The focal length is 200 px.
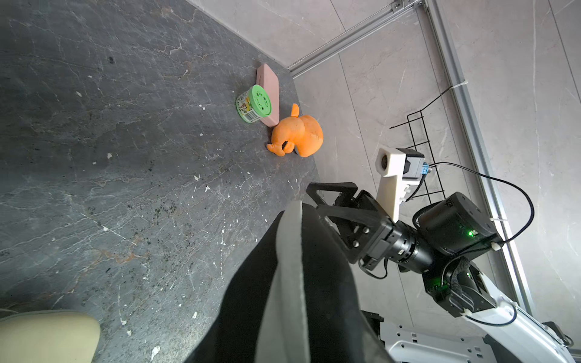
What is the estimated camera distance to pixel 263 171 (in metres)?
0.485

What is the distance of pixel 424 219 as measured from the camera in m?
0.281

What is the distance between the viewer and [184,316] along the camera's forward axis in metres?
0.266

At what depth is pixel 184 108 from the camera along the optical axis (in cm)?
34.2

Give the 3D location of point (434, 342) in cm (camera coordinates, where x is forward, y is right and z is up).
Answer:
(40.1, 28.7, -31.3)

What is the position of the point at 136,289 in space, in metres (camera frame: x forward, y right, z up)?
(0.231, -0.174, -0.123)

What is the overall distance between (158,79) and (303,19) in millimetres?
456

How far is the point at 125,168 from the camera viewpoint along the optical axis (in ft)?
0.818

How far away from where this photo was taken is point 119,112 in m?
0.259

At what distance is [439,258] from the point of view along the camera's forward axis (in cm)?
28.5

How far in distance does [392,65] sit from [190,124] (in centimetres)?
65.9

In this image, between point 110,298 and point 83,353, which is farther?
point 110,298

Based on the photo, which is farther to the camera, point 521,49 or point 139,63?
point 521,49

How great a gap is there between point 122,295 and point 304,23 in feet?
2.300

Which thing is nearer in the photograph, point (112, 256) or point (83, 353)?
point (83, 353)

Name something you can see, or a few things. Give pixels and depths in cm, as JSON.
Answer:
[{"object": "green-lidded jar", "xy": [254, 103], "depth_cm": 43.2}]

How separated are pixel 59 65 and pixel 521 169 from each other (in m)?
0.946

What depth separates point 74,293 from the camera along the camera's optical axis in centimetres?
19.1
